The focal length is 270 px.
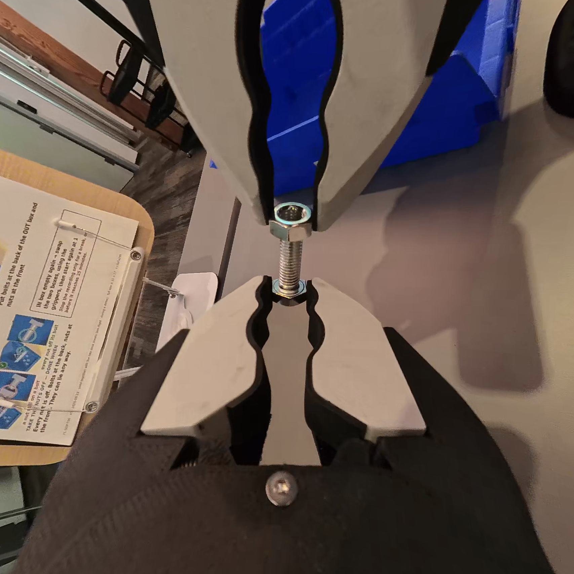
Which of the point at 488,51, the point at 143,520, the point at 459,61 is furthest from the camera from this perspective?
the point at 488,51

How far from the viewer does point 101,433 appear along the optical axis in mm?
62

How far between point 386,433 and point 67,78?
10.637 feet

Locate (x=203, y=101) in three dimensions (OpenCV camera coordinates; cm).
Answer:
(-2.3, -5.2, 8.0)

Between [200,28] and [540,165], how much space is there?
0.852ft

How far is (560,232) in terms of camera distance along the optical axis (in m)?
0.191

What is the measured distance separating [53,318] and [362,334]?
0.379 metres

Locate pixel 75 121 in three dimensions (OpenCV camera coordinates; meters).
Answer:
(-2.463, -1.907, 3.299)

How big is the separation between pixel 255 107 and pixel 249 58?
0.011 meters

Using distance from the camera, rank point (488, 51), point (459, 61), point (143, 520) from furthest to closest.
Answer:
point (488, 51) → point (459, 61) → point (143, 520)

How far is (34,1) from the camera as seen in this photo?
349.2cm

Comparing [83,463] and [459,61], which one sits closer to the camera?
[83,463]

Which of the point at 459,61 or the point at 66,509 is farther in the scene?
the point at 459,61

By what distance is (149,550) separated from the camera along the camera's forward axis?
41 mm

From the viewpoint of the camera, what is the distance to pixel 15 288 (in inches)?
12.18

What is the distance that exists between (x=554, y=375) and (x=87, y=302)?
45.1cm

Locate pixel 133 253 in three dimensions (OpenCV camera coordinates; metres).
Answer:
(-0.194, -0.040, 0.349)

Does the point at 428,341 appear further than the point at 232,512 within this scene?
Yes

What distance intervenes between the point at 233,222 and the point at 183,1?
16.65 inches

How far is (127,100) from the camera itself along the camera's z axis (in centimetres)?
243.1

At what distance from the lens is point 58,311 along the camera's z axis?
0.324 meters

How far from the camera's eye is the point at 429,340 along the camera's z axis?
0.743ft

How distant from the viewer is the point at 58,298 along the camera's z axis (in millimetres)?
325
